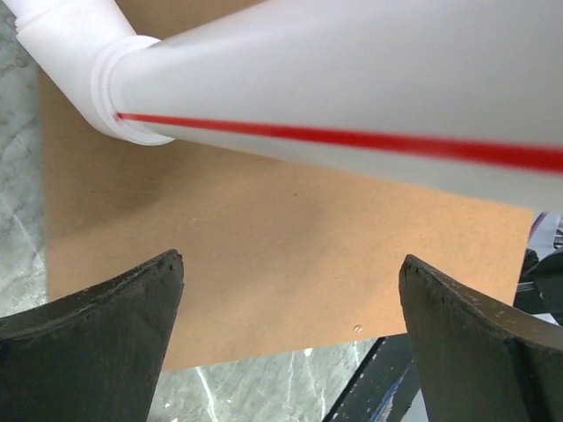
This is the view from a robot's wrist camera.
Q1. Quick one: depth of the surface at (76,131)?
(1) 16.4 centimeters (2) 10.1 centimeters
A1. (1)

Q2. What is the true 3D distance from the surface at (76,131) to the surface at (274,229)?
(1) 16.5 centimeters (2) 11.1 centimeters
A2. (2)

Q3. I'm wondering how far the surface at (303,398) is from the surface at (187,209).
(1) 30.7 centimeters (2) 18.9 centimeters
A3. (2)

